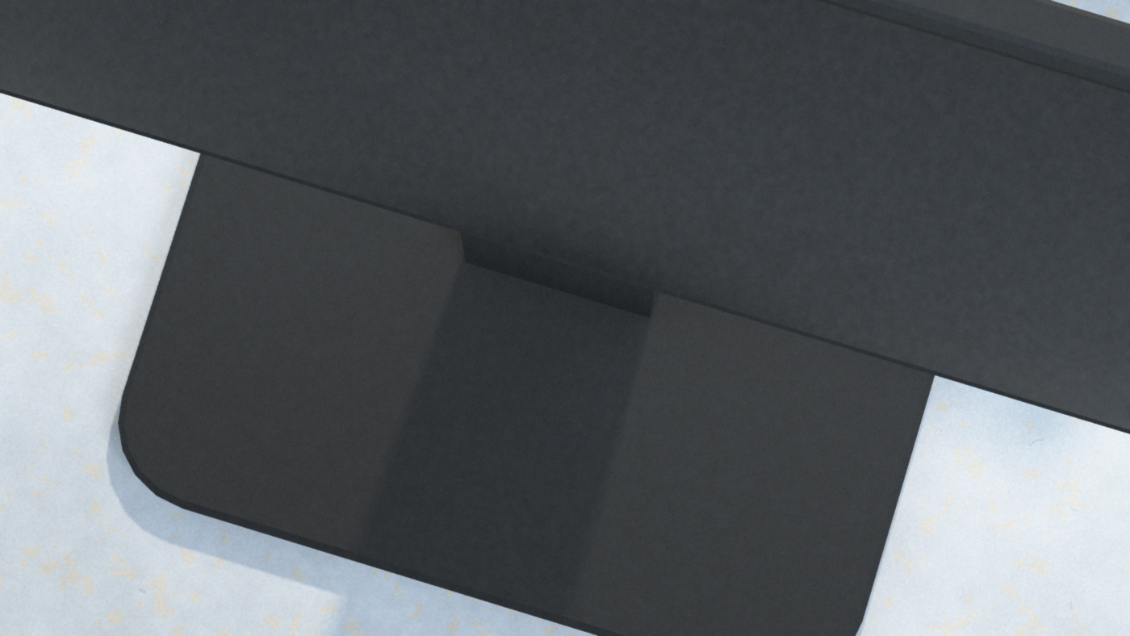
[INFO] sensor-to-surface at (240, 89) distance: 80.4 cm
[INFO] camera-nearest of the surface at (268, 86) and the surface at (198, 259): the surface at (268, 86)
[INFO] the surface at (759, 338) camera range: 104.1 cm
